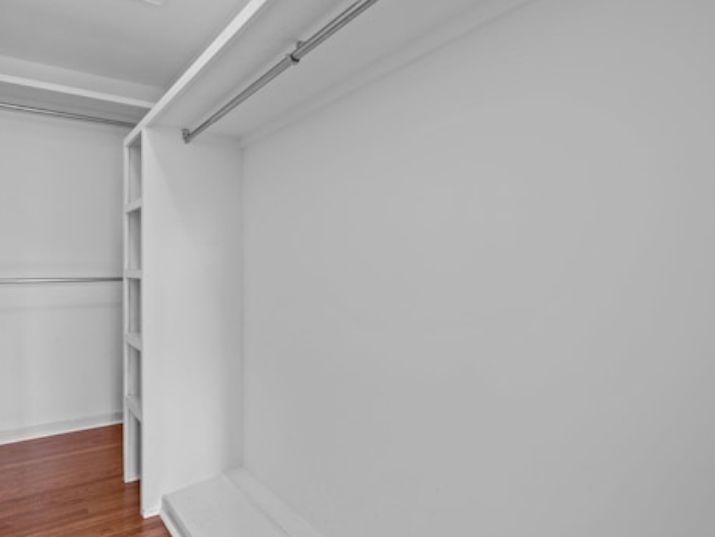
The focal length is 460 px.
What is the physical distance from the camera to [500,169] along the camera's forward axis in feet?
4.23

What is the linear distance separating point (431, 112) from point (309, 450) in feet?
4.79

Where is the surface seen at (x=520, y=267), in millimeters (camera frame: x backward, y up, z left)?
(-1244, 0, -412)

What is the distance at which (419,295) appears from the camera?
1520 mm

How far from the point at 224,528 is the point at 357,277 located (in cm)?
128

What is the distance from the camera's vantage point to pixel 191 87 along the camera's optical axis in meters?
1.77

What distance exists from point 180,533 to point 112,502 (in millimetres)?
557

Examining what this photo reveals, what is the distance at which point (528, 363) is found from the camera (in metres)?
1.22

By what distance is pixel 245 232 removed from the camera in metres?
2.51

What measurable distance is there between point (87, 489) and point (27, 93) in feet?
7.91

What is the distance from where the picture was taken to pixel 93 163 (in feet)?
10.8

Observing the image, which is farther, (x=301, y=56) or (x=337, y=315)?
(x=337, y=315)

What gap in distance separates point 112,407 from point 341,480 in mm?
2405

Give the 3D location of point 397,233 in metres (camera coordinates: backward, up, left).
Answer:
(-1.60, 0.12, -0.13)

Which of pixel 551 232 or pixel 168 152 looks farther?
pixel 168 152

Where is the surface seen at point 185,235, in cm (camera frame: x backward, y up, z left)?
(-234, 17, 90)

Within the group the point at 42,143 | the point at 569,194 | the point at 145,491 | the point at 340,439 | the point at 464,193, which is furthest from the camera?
the point at 42,143

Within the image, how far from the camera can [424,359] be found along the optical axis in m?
1.50

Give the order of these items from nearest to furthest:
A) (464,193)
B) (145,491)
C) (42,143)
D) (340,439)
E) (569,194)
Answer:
1. (569,194)
2. (464,193)
3. (340,439)
4. (145,491)
5. (42,143)

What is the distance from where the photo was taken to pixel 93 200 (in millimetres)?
3288

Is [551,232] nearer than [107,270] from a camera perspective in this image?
Yes

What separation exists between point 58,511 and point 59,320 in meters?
1.48

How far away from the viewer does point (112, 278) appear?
3.04 metres
